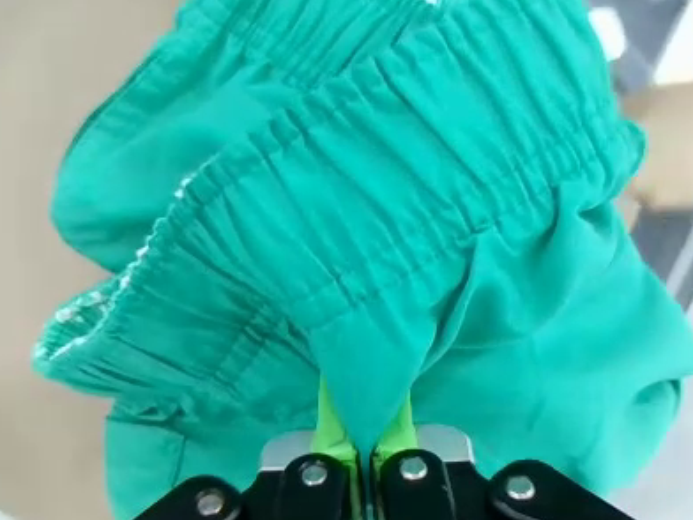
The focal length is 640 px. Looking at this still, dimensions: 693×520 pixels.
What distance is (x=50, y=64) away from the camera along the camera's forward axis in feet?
1.593

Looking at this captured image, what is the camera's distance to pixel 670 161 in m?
0.365

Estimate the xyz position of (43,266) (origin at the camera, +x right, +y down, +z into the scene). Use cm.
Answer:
(-25.2, 0.6, 49.8)

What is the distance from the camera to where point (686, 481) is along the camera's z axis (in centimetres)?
144.6

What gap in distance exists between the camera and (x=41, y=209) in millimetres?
494

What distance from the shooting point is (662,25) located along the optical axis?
68.33 inches

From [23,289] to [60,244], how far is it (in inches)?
1.95

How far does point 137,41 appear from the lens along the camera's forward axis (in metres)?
0.506

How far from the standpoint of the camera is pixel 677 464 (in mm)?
1502

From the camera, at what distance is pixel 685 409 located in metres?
1.584

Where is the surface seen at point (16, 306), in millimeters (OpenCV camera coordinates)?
(-277, 40, 494)

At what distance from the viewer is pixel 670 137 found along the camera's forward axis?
36.2 cm

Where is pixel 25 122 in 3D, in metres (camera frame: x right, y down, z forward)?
(-0.268, -0.112, 0.484)
